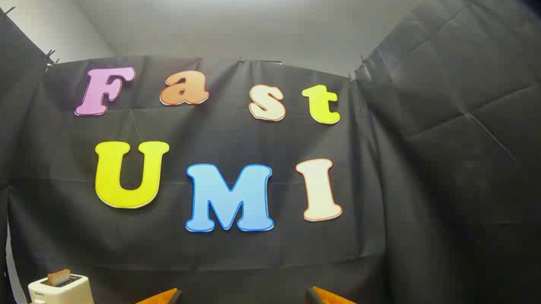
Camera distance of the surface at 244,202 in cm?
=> 87.3 cm
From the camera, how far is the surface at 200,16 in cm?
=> 185.0 cm
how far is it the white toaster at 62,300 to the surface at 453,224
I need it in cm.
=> 113.9 cm
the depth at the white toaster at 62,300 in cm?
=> 34.5 cm
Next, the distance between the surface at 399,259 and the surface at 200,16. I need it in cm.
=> 239.7 cm
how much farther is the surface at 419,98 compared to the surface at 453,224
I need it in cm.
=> 22.1 cm
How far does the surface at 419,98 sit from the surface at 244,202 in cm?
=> 79.9 cm
